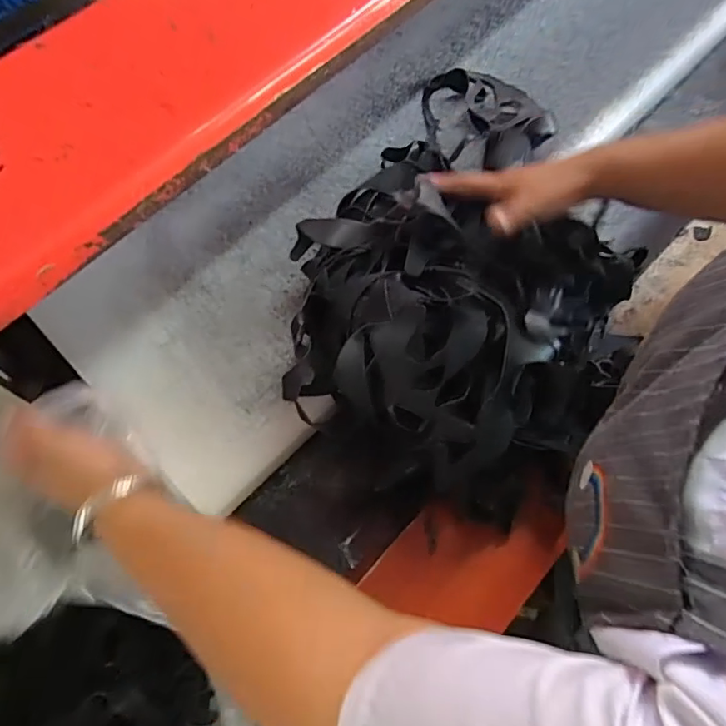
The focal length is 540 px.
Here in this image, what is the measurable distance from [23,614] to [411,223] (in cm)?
45.6

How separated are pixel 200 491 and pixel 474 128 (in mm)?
535

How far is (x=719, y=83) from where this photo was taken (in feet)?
2.329

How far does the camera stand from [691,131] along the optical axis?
441 millimetres

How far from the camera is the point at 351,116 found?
0.721 m

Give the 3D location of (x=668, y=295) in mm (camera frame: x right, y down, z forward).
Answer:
(317, -70, 559)

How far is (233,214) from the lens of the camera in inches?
25.70

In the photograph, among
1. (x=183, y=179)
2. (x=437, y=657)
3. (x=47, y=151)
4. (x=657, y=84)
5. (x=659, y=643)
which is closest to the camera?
(x=659, y=643)

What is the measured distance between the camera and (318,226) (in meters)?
0.543

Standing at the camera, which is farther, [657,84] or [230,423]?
[657,84]

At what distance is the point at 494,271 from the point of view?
0.475 meters

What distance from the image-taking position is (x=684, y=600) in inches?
7.83

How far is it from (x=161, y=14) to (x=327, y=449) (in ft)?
1.311

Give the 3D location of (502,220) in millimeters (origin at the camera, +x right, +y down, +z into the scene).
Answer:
(119, -121, 459)

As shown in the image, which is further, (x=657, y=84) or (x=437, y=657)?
(x=657, y=84)

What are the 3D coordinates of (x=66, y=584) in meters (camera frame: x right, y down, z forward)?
(-0.251, 0.187, 0.456)

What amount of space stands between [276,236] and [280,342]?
14.1 cm

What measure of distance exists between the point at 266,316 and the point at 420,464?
0.228 metres

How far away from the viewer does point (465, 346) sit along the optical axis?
0.412 meters

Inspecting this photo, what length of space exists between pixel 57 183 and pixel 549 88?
1.904 feet

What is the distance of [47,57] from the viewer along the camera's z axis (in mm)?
395

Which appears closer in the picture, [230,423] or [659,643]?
[659,643]

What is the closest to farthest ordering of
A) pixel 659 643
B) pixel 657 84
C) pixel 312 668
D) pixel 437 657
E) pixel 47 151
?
pixel 659 643 < pixel 437 657 < pixel 312 668 < pixel 47 151 < pixel 657 84
